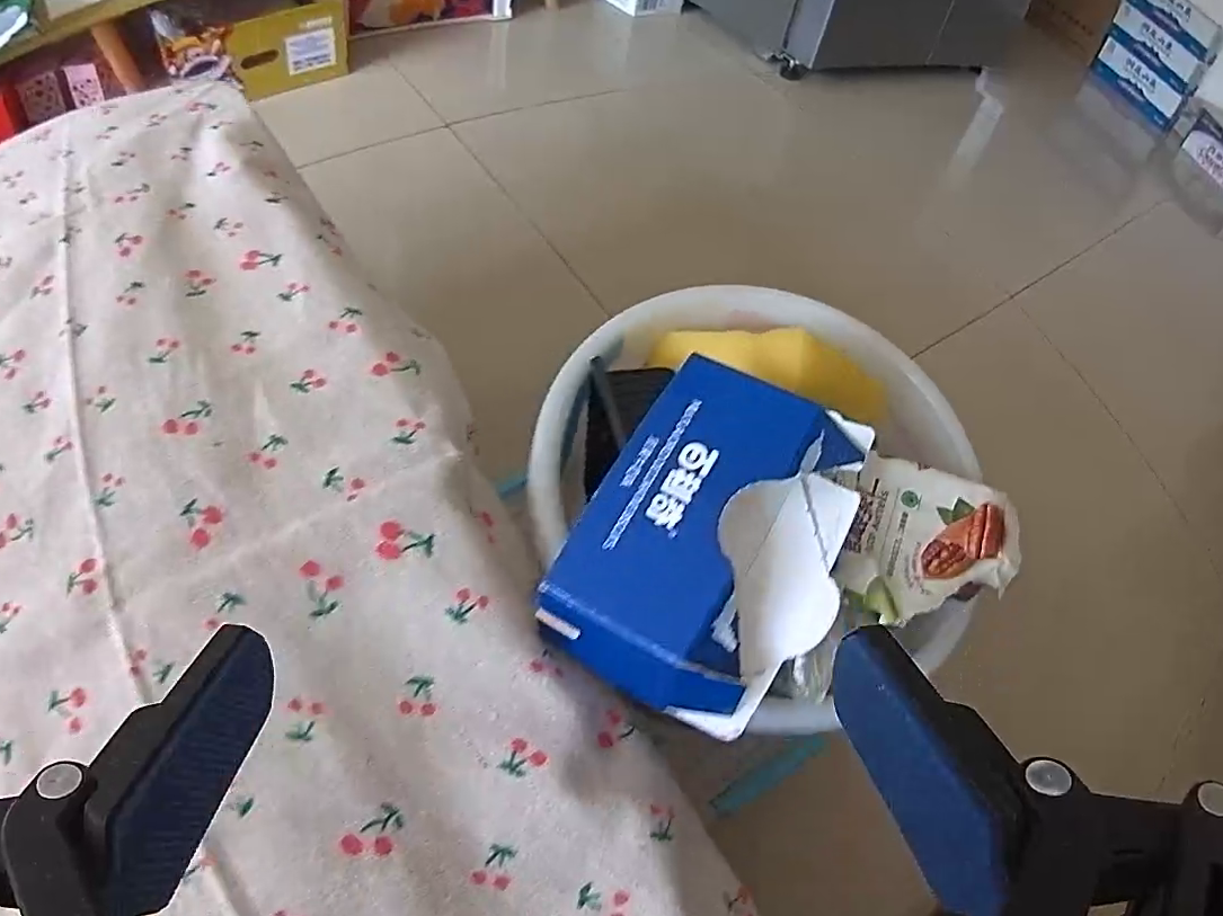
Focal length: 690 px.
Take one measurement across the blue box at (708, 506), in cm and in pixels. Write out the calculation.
Actual size ≈ 10.2 cm
Edge pixels: (617, 686), (770, 386)
Size in pixels = √((770 − 617)² + (686 − 386)²) = 337 px
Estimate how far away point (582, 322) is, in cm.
70.9
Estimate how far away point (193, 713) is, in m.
0.078
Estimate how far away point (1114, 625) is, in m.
0.586
